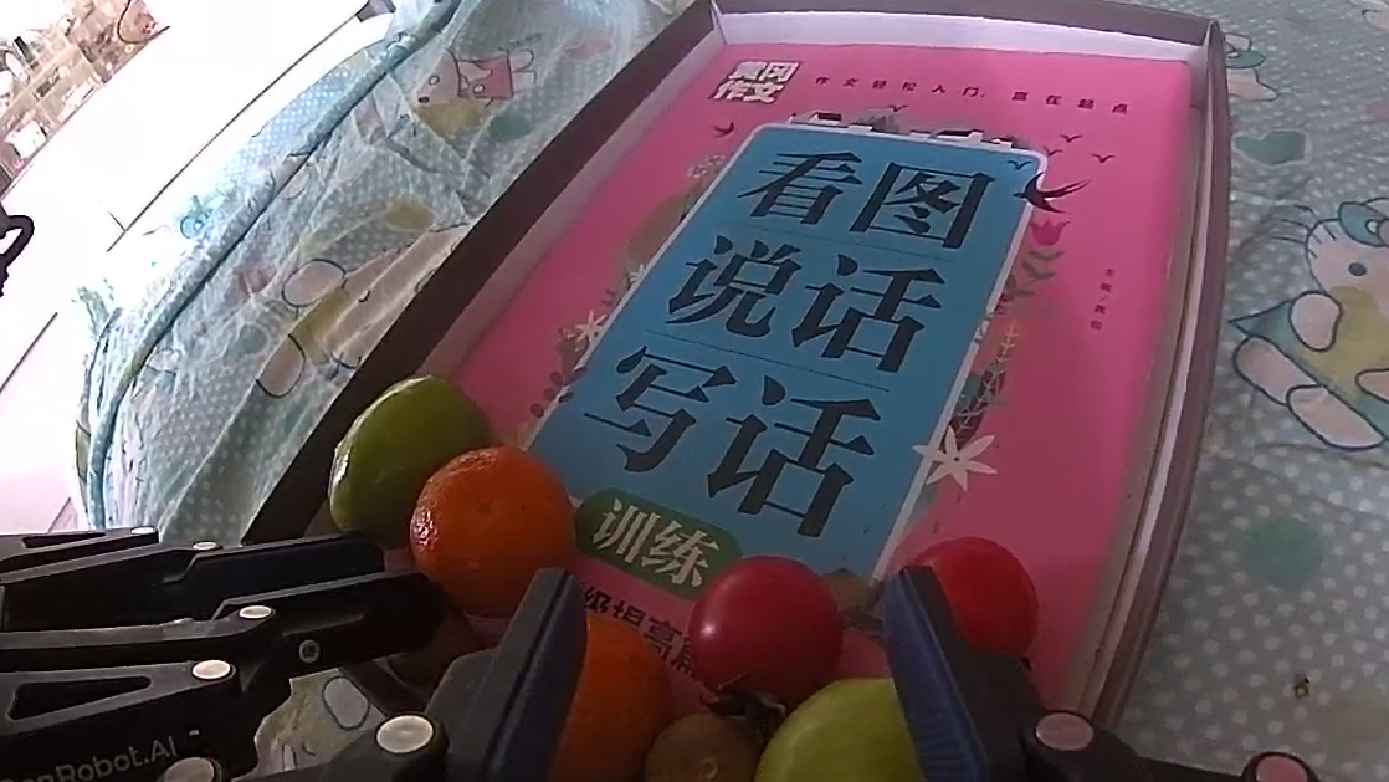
The width across the red tomato at (765, 627) works out to 30 mm.
Seen from the camera, the orange at (490, 520) lies at a depth of 170 mm.
